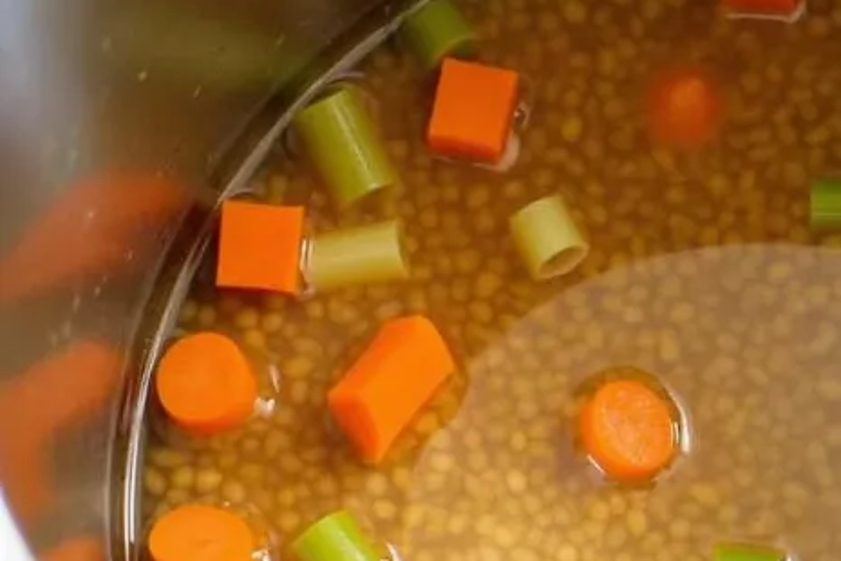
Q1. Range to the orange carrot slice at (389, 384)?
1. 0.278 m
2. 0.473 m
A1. 2.

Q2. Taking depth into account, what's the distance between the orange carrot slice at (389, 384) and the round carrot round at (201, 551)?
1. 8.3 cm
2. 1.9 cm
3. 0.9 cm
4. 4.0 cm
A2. 4.

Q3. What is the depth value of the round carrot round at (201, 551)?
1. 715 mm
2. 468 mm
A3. 2.

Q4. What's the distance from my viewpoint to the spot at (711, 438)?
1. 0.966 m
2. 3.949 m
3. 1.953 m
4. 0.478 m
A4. 4.

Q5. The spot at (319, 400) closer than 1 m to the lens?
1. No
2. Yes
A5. 2.

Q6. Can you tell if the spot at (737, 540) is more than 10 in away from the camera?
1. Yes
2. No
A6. 1.

